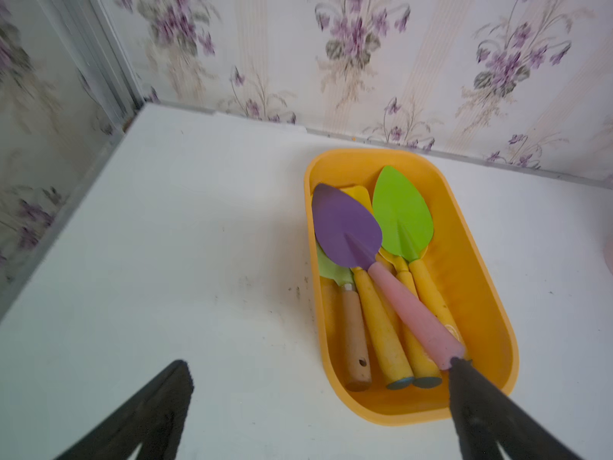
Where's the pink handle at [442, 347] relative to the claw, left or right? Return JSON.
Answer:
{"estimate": "right"}
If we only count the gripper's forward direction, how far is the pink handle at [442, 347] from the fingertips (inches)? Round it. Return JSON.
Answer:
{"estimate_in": 3}
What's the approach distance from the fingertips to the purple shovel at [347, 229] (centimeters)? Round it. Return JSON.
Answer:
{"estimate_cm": 20}
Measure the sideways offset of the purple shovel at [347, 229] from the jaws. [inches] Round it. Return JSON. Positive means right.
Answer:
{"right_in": 1}
